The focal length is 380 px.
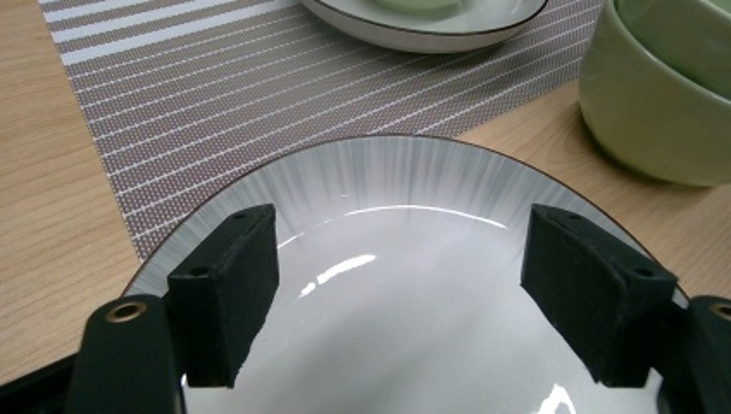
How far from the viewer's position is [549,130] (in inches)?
8.42

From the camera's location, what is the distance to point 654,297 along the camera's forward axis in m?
0.065

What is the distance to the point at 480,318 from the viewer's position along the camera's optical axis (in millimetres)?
147

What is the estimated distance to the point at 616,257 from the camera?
7.1cm

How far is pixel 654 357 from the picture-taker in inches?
2.66

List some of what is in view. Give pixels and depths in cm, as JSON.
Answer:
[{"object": "grey plate", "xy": [388, 344], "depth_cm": 14.0}]

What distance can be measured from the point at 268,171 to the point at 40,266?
0.102 m

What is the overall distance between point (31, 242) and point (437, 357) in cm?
17.0

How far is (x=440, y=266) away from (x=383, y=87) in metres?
0.118

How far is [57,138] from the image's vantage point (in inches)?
7.13

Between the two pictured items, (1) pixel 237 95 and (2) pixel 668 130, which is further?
(1) pixel 237 95

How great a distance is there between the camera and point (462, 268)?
15.5 centimetres

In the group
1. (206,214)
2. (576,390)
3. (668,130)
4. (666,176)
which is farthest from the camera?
(666,176)

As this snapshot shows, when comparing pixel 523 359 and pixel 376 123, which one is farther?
pixel 376 123

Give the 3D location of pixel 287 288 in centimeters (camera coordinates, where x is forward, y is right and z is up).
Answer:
(14.5, -3.1, -3.1)

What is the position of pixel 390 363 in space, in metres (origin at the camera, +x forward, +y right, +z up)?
(0.137, 0.009, -0.057)

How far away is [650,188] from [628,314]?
16.9 centimetres

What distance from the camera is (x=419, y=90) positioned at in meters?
0.222
